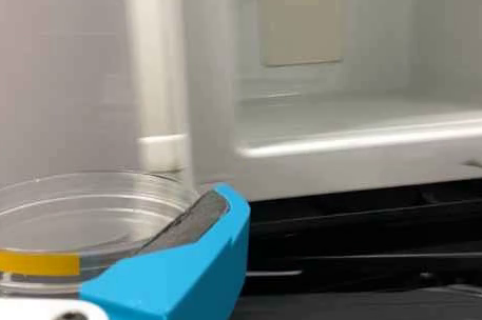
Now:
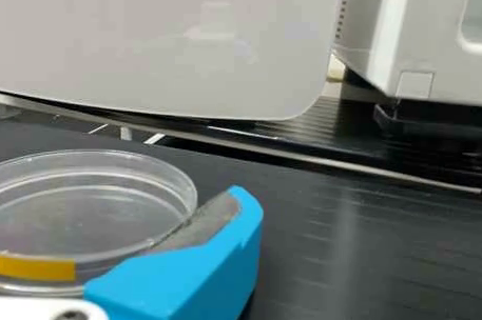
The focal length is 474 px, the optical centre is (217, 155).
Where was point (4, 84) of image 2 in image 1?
out of view
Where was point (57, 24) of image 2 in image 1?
out of view
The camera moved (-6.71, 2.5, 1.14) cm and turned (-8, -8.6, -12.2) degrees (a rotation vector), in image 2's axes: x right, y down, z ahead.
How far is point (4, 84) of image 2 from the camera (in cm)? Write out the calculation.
Match in image 1: out of view, so can't triangulate
Depth ≈ 38.0 cm
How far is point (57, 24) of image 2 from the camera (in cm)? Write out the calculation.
Match in image 1: out of view, so can't triangulate
Depth ≈ 35.2 cm
